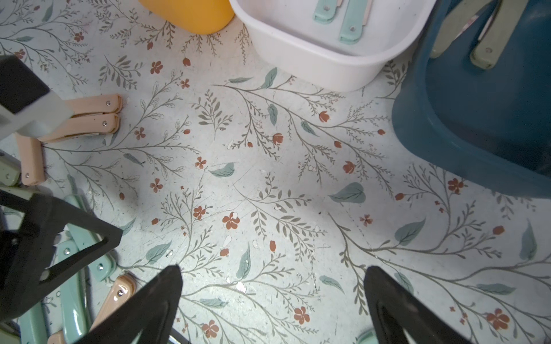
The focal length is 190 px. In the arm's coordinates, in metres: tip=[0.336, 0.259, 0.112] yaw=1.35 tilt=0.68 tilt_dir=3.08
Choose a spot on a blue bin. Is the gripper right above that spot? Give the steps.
Blue bin: at (471, 116)
Going straight down, the gripper lands at: (286, 245)
Offset right in the picture ≈ 0.181 m
Offset up in the picture ≈ 0.115 m
Picture right, in the arm's axes = (cos(yaw), sin(yaw)) = (cos(1.35), sin(1.35)) = (0.219, 0.976)
Picture up, in the arm's axes = (-sin(yaw), cos(yaw)) = (-0.976, 0.219)
Move = offset right × picture right + offset up × picture up = 0.181 × (0.219, 0.976) + 0.115 × (-0.976, 0.219) = (-0.073, 0.202) m
New position = tip + move = (0.336, 0.259) + (-0.073, 0.202) = (0.263, 0.461) m
Distance to move = √((-0.073)² + 0.202²) = 0.215 m
Lined up (within 0.02 m)? 0.215 ≥ 0.02, so no
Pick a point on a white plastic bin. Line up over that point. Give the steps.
White plastic bin: at (299, 44)
Going straight down, the gripper lands at: (286, 245)
Offset right in the picture ≈ 0.016 m
Offset up in the picture ≈ 0.147 m
Picture right, in the arm's axes = (cos(yaw), sin(yaw)) = (cos(1.35), sin(1.35)) = (0.219, 0.976)
Picture up, in the arm's axes = (-sin(yaw), cos(yaw)) = (-0.976, 0.219)
Move = offset right × picture right + offset up × picture up = 0.016 × (0.219, 0.976) + 0.147 × (-0.976, 0.219) = (-0.140, 0.048) m
New position = tip + move = (0.336, 0.259) + (-0.140, 0.048) = (0.196, 0.307) m
Distance to move = √((-0.140)² + 0.048²) = 0.148 m
Lined up already (within 0.02 m)? 0.148 ≥ 0.02, so no
